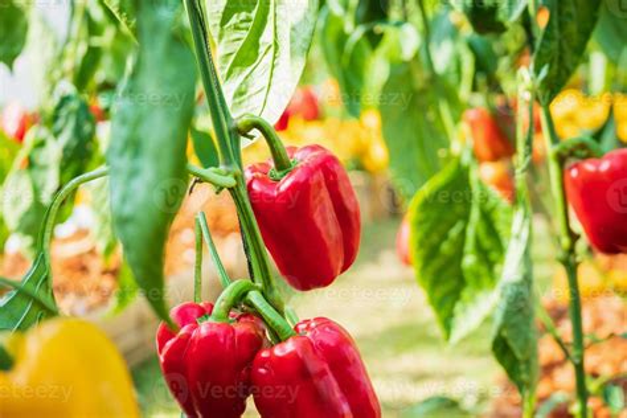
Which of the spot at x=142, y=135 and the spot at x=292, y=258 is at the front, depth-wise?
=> The spot at x=142, y=135 is nearer.
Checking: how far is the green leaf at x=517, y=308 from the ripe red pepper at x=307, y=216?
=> 0.194 metres or so.
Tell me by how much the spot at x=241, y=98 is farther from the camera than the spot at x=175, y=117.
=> The spot at x=241, y=98 is farther by 0.193 metres.
